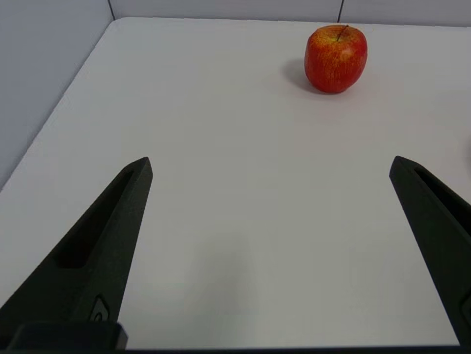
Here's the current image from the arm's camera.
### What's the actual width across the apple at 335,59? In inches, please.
Approximately 3.0 inches.

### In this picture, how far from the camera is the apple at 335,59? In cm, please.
Approximately 38.0 centimeters.

